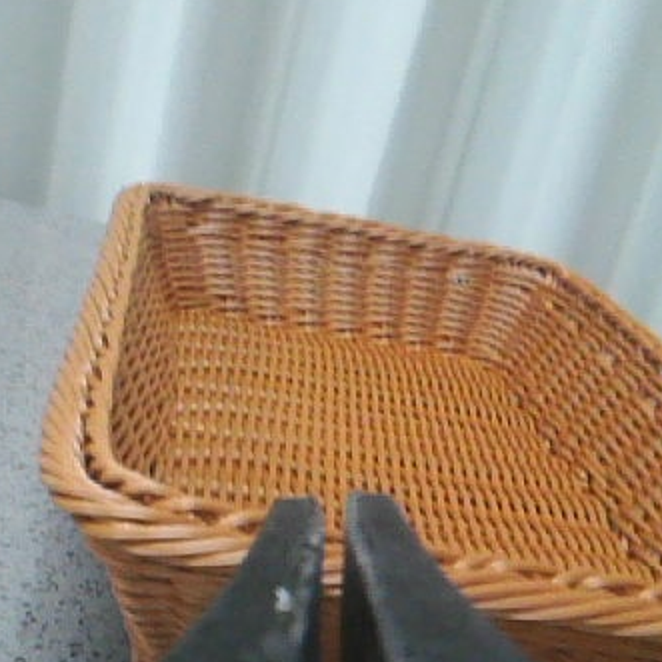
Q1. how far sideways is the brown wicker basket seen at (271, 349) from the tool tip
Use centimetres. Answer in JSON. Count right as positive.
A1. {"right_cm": -2.3}

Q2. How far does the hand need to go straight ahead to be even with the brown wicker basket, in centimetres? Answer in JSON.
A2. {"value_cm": 33.2}

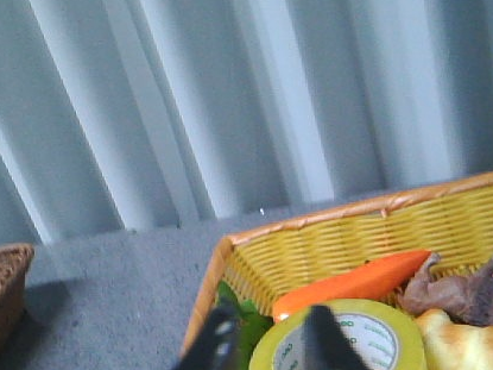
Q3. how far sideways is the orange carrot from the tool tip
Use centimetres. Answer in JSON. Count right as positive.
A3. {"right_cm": 9.0}

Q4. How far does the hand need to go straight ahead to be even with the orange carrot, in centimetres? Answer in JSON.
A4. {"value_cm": 30.4}

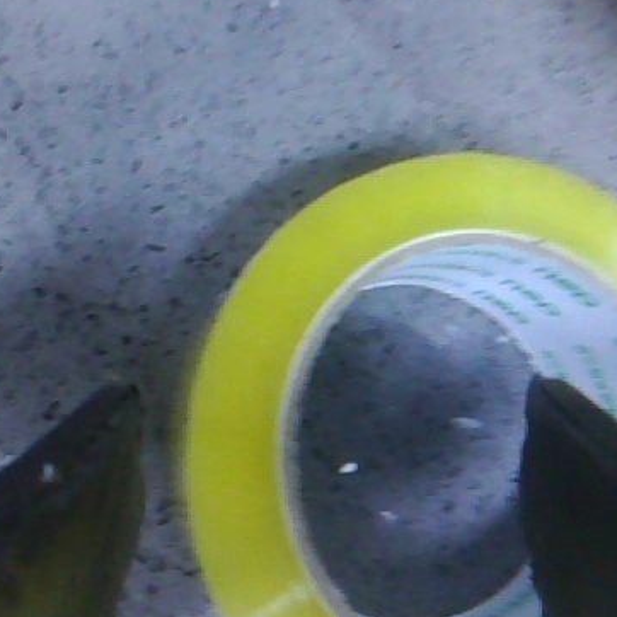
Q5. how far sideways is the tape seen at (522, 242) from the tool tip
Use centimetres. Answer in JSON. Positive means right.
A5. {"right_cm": 3.7}

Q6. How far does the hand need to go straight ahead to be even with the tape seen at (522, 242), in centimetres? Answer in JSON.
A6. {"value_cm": 5.0}

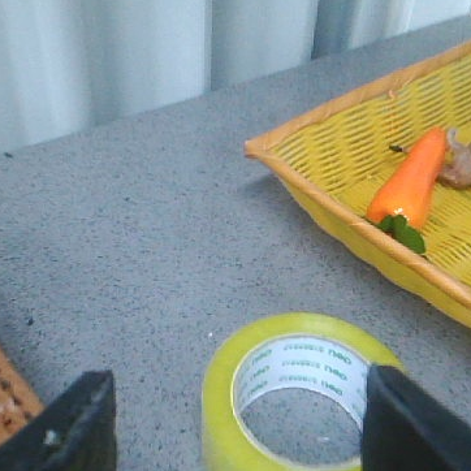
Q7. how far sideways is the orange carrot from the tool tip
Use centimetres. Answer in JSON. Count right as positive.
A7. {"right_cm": 12.2}

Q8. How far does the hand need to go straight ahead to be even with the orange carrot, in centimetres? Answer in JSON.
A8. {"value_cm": 33.5}

